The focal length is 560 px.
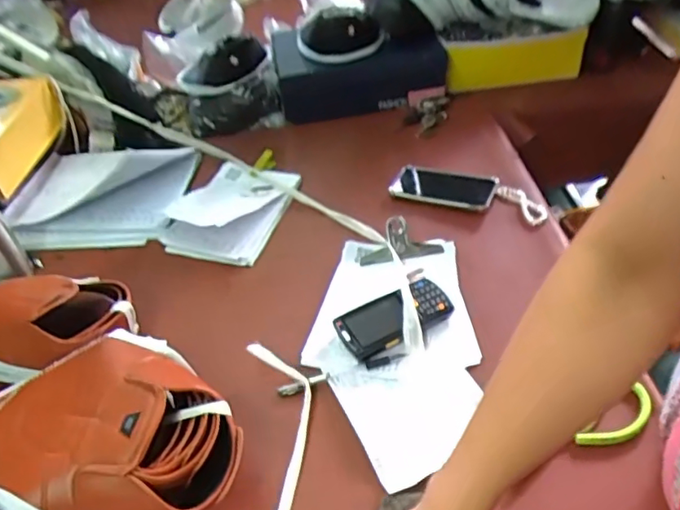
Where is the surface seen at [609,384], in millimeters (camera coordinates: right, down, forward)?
(182, 88, 381)

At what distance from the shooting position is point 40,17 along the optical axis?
5.138ft

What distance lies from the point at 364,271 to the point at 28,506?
1.565ft

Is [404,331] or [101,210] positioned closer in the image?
[404,331]

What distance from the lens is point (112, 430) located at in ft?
1.716

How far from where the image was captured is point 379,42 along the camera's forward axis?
1146 mm

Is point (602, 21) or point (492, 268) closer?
point (492, 268)

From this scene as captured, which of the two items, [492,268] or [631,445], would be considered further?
[492,268]

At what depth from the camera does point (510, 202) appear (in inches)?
34.73

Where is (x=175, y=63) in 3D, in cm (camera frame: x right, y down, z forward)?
(-36.9, -43.1, 126.8)

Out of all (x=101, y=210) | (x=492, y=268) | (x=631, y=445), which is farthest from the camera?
(x=101, y=210)

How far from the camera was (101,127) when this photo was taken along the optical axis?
1194 mm

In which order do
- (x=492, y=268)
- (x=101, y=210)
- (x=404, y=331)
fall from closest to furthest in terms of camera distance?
(x=404, y=331) → (x=492, y=268) → (x=101, y=210)

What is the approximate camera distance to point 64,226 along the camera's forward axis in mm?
944

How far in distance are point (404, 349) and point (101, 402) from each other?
1.108ft

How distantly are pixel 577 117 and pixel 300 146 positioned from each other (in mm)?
584

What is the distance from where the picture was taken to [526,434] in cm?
39.6

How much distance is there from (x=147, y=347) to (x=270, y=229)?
0.326 meters

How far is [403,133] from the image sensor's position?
3.545ft

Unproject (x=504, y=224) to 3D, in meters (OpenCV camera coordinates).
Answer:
(0.248, -0.046, 0.851)

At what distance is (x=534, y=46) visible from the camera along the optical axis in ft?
3.858

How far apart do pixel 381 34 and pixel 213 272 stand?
61.8 cm

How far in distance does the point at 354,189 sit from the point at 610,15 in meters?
0.708
